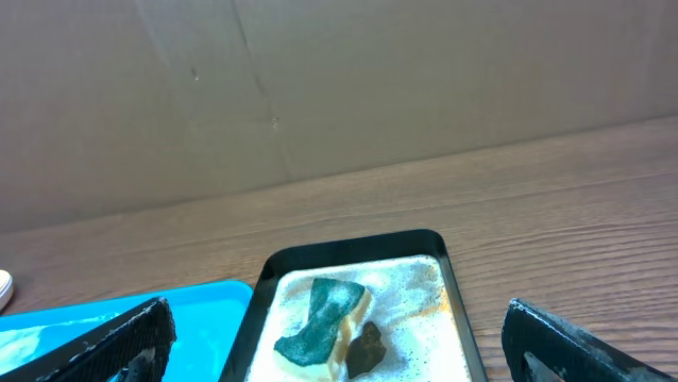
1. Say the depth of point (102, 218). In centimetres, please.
72.1 centimetres.
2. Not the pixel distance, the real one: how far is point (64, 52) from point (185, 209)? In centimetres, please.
32.8 centimetres.
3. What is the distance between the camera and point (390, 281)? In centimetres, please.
34.4 centimetres.
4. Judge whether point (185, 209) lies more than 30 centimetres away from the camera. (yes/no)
Yes.
